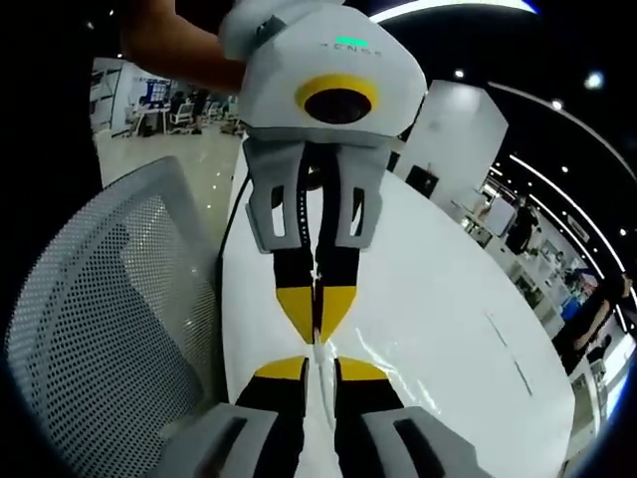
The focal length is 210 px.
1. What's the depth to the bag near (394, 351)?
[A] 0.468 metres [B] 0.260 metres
B
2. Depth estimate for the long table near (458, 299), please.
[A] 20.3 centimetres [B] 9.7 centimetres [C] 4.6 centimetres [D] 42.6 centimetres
D
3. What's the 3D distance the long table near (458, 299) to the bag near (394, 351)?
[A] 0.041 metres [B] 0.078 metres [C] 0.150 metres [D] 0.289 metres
D
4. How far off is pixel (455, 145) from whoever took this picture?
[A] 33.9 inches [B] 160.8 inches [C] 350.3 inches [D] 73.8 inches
D
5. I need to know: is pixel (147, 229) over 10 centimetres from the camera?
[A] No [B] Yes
B
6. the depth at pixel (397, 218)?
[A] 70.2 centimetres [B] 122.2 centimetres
A
